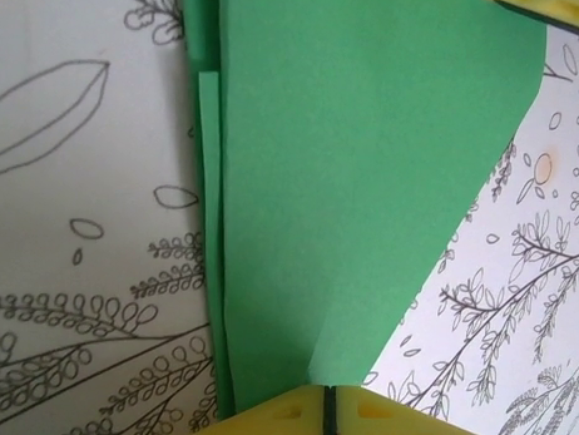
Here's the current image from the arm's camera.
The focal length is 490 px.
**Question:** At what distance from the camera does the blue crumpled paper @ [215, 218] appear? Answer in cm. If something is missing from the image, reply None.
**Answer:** None

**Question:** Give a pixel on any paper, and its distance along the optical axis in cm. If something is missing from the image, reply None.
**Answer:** [366, 154], 8.8 centimetres

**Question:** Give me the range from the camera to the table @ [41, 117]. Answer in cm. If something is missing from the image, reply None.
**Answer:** 6.3 centimetres

